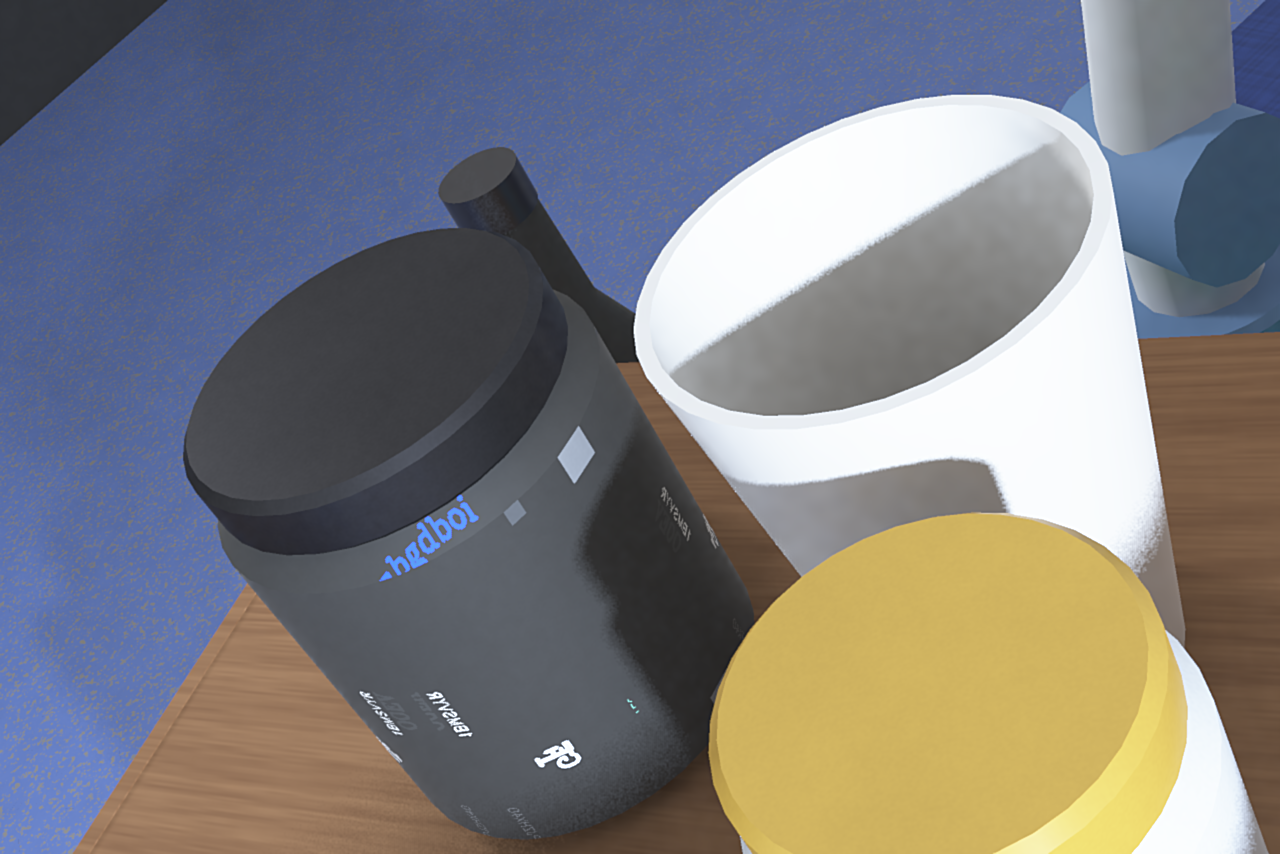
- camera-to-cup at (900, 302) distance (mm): 350
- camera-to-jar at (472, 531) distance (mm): 324
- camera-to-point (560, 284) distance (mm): 626
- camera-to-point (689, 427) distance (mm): 298
